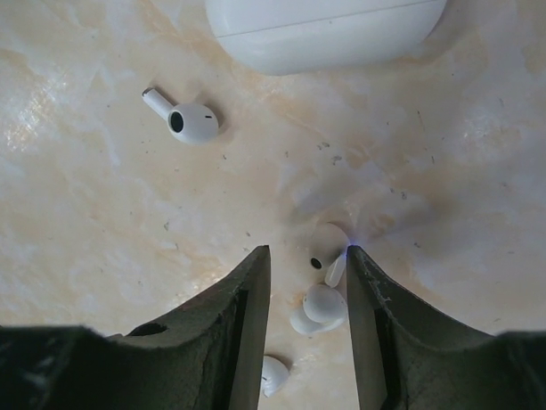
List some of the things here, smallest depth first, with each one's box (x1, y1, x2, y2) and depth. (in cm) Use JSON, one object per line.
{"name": "white wireless earbud", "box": [143, 87, 219, 144], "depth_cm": 13.3}
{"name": "white wireless earbud", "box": [309, 223, 348, 288], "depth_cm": 16.0}
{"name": "white wireless earbud", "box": [290, 284, 347, 335], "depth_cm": 16.3}

